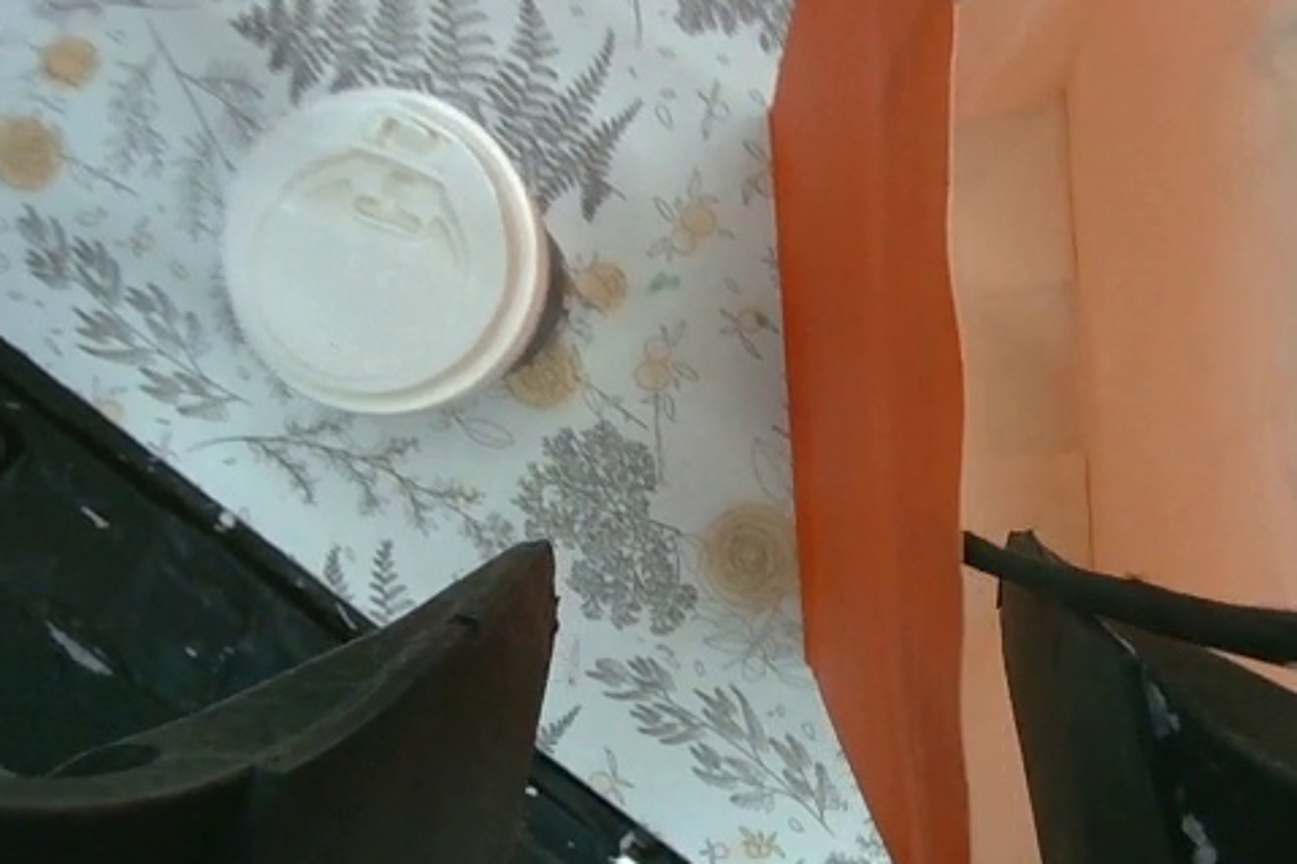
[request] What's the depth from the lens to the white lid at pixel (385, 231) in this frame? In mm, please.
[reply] Approx. 284 mm
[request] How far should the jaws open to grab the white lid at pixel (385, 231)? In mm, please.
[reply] Approx. 83 mm
